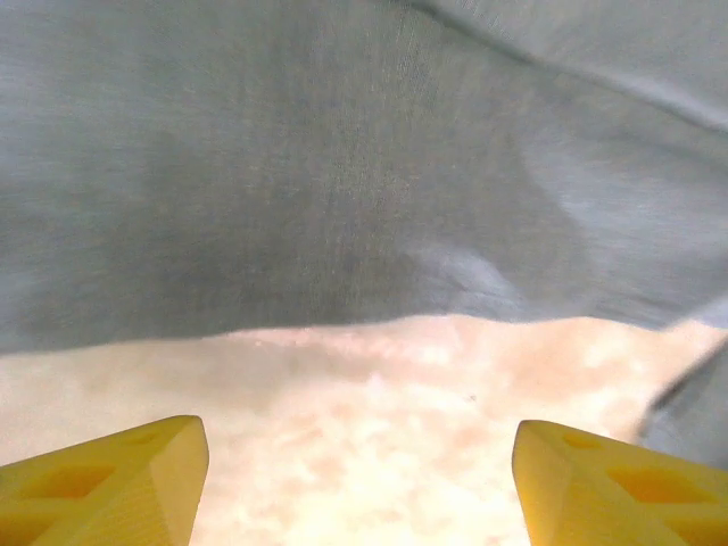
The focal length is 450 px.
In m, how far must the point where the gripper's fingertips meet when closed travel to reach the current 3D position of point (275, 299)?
0.064

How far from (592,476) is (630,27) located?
13.9 cm

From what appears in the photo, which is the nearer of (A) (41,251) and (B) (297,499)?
(A) (41,251)

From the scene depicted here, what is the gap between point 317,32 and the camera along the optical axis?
118 millimetres

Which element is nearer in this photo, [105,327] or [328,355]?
[105,327]

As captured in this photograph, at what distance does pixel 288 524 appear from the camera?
18.6 centimetres

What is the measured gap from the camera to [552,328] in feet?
0.590

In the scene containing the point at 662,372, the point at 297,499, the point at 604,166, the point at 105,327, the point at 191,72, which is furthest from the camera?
the point at 662,372

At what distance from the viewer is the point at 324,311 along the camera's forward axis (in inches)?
5.95

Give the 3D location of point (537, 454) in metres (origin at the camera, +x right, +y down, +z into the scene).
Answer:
(0.034, 0.033, 0.083)

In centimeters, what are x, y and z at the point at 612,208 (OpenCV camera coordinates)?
(9.4, -2.5, 16.4)

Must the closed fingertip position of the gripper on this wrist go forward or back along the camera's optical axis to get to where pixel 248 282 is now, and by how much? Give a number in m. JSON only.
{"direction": "forward", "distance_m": 0.047}

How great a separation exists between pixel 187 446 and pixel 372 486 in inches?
4.94

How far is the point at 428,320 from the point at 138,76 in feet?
0.383

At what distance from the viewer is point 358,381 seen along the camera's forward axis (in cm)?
16.6

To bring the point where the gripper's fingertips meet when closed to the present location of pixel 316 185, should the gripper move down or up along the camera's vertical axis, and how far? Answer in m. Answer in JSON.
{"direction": "up", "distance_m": 0.061}

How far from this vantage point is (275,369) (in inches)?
6.11

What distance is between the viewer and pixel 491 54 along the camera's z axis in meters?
0.131

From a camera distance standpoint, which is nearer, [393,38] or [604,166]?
[393,38]

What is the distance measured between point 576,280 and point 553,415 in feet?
0.222

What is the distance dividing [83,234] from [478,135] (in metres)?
0.120

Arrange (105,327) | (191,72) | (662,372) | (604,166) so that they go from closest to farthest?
(191,72), (105,327), (604,166), (662,372)

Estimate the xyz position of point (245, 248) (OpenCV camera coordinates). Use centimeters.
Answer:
(-3.4, -0.9, 13.6)

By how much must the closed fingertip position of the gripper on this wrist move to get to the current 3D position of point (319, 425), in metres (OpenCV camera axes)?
(-0.015, 0.022, 0.076)

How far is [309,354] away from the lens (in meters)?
0.156

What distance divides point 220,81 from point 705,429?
0.283 m

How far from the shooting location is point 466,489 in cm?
20.6
